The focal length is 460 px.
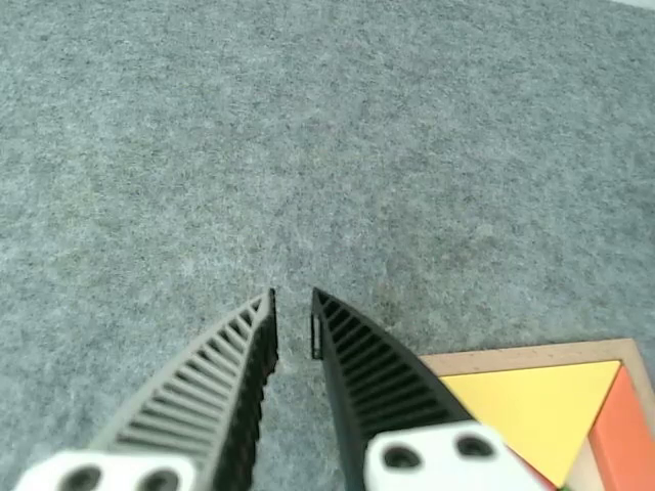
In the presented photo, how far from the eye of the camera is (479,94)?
293 millimetres

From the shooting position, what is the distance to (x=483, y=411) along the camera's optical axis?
0.658 ft

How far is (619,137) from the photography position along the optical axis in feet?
0.970

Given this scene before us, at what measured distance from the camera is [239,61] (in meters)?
0.277

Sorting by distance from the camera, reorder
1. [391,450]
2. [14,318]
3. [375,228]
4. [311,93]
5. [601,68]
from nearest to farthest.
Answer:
[391,450] → [14,318] → [375,228] → [311,93] → [601,68]

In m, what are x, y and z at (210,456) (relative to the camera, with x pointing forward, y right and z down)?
(0.076, -0.019, 0.034)

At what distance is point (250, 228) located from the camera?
232 millimetres

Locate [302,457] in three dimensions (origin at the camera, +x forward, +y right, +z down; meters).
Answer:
(0.192, -0.010, 0.087)

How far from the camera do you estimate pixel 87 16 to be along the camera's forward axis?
275mm

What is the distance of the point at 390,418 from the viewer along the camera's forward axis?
85mm

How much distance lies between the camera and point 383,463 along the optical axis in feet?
0.240

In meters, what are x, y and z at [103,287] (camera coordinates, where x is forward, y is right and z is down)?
(0.209, -0.100, 0.019)

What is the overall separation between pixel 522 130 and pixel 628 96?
93 millimetres

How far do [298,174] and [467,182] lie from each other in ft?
0.316

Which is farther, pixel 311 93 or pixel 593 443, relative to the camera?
pixel 311 93

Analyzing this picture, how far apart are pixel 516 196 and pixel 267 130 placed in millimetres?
146

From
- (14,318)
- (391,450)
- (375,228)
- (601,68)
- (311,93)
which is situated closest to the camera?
(391,450)

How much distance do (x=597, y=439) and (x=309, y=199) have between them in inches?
6.81

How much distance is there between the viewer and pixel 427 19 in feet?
1.035

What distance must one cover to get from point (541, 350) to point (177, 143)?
0.689 ft

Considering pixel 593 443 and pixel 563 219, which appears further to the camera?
pixel 563 219

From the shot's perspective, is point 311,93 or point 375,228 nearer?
point 375,228

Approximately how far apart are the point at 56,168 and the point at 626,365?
293mm
